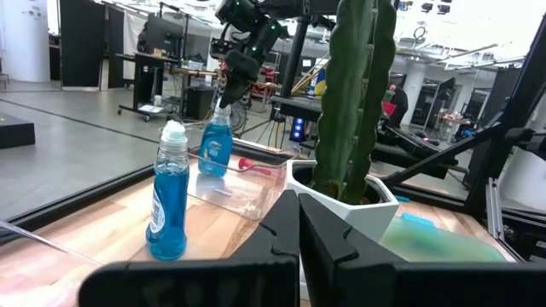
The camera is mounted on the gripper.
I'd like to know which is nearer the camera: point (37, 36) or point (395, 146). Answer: Point (395, 146)
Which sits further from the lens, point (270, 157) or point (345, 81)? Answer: Point (270, 157)
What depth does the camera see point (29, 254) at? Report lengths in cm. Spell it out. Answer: Thirty centimetres
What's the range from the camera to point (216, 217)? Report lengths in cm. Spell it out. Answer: Forty-three centimetres
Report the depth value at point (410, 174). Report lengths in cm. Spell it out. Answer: Sixty-six centimetres
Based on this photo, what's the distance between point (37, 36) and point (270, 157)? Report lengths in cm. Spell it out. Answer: Four hundred thirty-seven centimetres
